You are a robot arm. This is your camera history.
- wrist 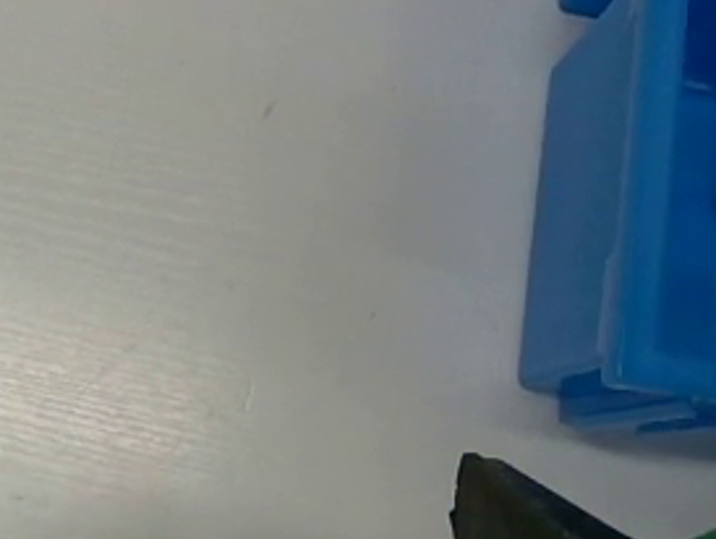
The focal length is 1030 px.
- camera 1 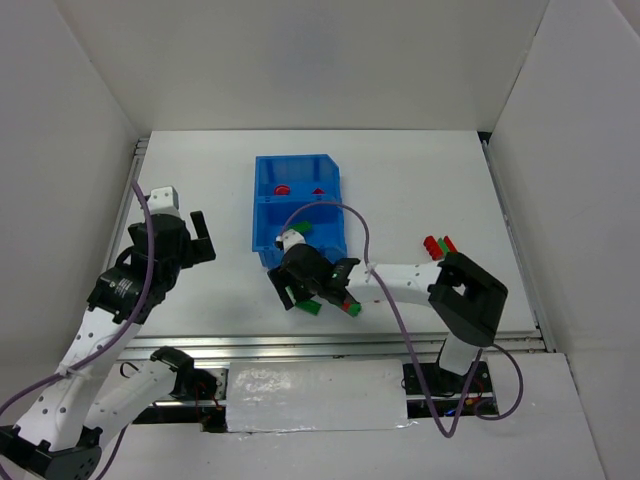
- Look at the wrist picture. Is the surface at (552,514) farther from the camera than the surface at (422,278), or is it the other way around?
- The surface at (422,278)
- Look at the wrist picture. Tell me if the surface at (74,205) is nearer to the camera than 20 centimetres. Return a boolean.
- False
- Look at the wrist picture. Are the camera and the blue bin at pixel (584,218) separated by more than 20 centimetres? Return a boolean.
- True
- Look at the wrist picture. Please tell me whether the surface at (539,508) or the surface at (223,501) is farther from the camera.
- The surface at (223,501)
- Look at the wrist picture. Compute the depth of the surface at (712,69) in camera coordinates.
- 41 centimetres
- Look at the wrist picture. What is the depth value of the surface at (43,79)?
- 38 centimetres
